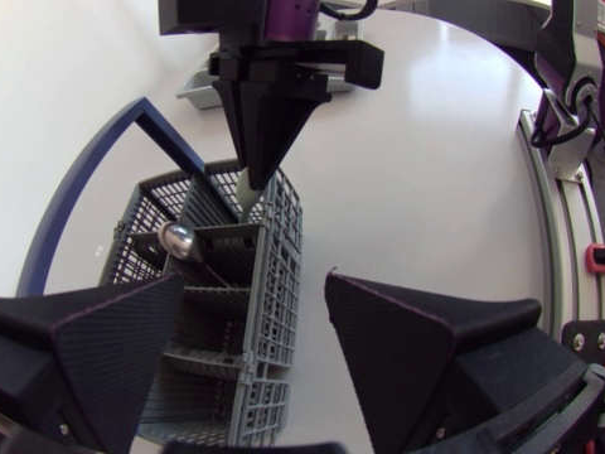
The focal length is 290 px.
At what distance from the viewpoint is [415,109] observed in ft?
1.246

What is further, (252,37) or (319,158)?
(319,158)

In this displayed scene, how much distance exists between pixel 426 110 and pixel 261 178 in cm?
31.6

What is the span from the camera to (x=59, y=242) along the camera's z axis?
0.436 m

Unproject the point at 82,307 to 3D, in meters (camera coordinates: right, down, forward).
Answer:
(-0.042, 0.017, 0.042)

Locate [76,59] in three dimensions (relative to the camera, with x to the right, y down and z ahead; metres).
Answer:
(-0.555, -0.423, 0.458)

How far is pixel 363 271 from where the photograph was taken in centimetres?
28.1

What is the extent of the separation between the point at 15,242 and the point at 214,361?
0.625m

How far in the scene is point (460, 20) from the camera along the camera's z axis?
1.434 m

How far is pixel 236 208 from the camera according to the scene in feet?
0.939

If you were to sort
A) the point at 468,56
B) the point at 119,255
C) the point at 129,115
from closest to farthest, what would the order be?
1. the point at 129,115
2. the point at 119,255
3. the point at 468,56

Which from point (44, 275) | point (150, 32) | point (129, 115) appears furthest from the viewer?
point (150, 32)

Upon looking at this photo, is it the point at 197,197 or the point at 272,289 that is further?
the point at 197,197

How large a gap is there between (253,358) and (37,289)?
0.121 m

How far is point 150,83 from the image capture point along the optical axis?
2.339ft

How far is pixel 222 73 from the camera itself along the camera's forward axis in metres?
0.171

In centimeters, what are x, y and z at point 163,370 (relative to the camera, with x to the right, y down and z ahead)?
(-9.5, 10.6, 17.0)

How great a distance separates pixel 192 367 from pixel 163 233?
10.2 cm

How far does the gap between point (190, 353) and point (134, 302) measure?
14.5 cm

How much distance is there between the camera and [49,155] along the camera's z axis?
461mm

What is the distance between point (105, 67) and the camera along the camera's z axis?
549mm

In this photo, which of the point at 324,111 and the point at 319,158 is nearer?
the point at 319,158

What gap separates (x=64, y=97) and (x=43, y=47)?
0.508 feet
